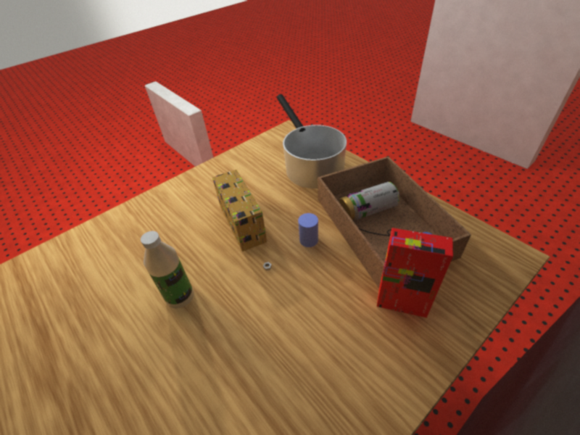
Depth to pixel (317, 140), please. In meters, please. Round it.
approx. 1.02 m
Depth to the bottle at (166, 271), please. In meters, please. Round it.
approx. 0.62 m
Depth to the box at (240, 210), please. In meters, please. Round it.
approx. 0.75 m
